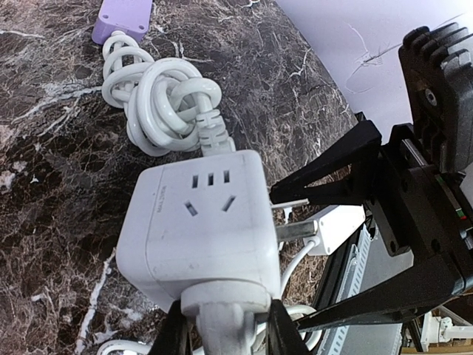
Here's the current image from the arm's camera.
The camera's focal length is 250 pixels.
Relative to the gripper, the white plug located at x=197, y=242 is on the left.
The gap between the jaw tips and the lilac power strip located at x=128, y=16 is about 24.6 centimeters.
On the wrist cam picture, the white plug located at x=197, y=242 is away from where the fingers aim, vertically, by 3.7 centimeters up.
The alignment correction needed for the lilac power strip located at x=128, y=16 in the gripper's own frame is 9.8 centimeters left and 14.7 centimeters up.
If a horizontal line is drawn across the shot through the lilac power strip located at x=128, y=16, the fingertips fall below it.
